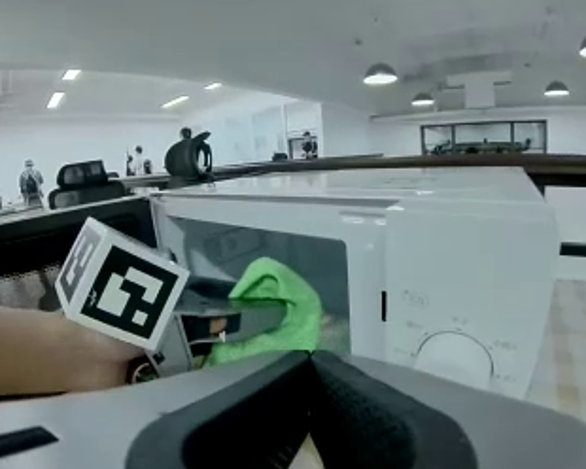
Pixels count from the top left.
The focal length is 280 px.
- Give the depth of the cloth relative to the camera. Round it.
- approx. 30 centimeters
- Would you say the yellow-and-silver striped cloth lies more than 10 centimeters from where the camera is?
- yellow-and-silver striped cloth not found
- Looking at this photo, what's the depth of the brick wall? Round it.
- no brick wall in view
